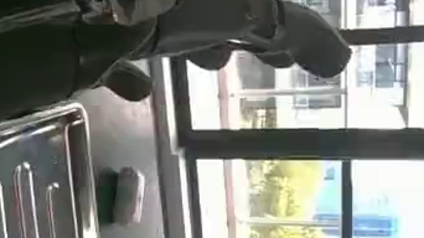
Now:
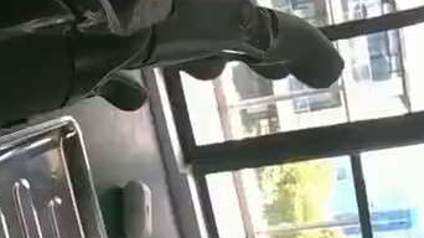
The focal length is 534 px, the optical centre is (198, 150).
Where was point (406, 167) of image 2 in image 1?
[394, 177]
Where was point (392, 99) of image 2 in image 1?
[391, 108]
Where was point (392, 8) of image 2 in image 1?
[405, 17]
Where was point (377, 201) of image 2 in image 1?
[361, 207]
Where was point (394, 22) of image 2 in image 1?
[404, 36]
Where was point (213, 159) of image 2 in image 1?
[207, 147]
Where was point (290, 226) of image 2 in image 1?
[272, 219]
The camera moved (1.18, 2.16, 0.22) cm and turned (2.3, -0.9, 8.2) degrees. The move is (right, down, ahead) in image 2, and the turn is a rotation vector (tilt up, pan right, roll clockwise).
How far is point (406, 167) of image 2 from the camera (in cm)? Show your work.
In image 1: (394, 177)
Lens distortion: small
Without the rotation = (394, 177) rotated by (-2.3, 0.9, -8.2) degrees = (407, 170)
Shift in y = 170 - 167 = 3 px, too small to triangulate
Depth by eye: about 216.5 cm
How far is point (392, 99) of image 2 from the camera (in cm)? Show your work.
In image 1: (391, 108)
Lens distortion: small
Without the rotation = (391, 108) rotated by (-2.3, 0.9, -8.2) degrees = (393, 102)
Shift in y = 102 - 99 = 3 px, too small to triangulate
Depth by eye: about 210.4 cm
